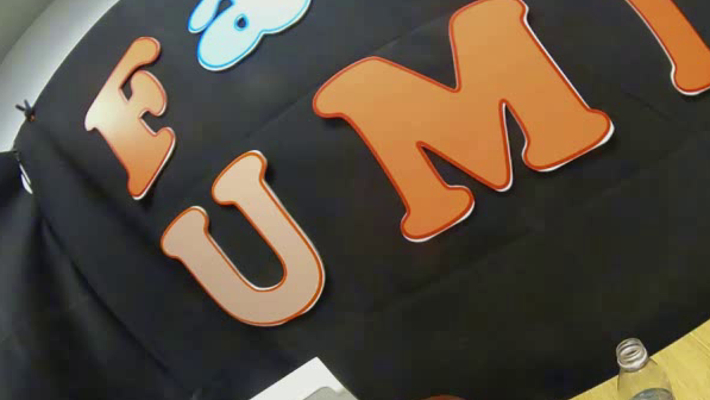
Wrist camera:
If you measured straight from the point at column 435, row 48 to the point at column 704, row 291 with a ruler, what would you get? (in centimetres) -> It's about 65 cm.
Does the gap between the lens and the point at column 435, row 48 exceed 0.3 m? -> yep
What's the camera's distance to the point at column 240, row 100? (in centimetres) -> Its depth is about 61 cm.
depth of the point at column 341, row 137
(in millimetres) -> The point at column 341, row 137 sits about 574 mm away.
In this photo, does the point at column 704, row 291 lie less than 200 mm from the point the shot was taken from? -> nope
